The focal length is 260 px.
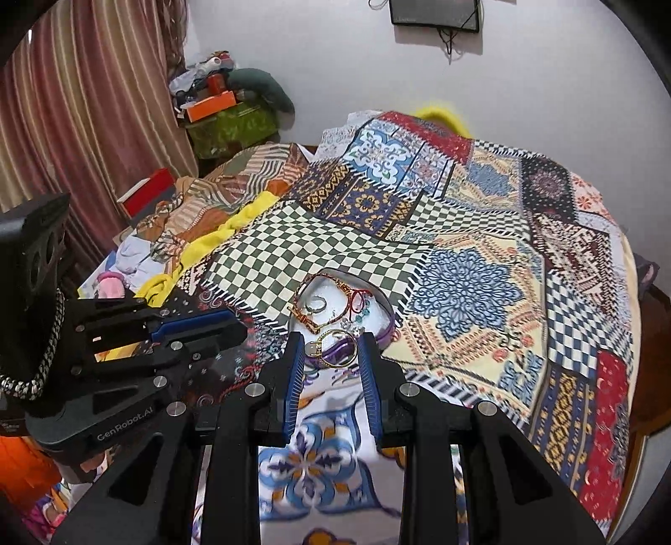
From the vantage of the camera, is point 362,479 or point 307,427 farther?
point 307,427

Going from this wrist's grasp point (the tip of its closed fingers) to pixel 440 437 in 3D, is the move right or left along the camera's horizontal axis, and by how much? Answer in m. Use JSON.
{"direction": "right", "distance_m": 0.029}

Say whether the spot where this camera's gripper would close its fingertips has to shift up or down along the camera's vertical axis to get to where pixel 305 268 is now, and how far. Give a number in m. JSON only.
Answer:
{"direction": "up", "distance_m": 0.048}

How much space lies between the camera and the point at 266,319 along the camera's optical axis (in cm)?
29.1

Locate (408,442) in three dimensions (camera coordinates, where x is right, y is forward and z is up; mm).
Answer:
(24, 63, -49)

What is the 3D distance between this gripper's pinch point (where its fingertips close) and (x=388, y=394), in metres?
0.054

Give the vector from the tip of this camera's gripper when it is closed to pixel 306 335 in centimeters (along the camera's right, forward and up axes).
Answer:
(-2.1, 11.4, -1.9)

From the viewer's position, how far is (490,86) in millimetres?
758

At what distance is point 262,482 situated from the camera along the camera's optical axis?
0.449 feet

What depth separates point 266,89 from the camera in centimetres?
119.5

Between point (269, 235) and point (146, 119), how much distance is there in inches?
65.67

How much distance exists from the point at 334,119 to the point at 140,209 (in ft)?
3.837

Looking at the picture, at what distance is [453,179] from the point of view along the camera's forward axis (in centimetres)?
47.5

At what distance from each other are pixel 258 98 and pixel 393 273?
4.995 ft

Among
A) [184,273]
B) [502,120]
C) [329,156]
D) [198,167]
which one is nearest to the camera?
[184,273]

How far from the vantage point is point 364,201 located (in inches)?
17.22

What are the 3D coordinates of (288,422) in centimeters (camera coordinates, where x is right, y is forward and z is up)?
(-1.2, 7.0, -4.4)

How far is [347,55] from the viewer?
3.219ft

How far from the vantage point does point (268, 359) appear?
0.255 metres

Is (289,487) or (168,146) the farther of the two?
(168,146)

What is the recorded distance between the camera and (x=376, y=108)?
45.97 inches

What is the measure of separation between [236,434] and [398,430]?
46 millimetres

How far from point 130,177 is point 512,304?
1.916 metres

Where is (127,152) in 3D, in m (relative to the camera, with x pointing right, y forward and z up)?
(-1.291, 1.151, 0.805)

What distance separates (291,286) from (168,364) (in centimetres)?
21.5

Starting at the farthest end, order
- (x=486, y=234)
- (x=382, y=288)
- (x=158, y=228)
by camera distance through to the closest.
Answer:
1. (x=158, y=228)
2. (x=486, y=234)
3. (x=382, y=288)

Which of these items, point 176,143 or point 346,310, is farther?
point 176,143
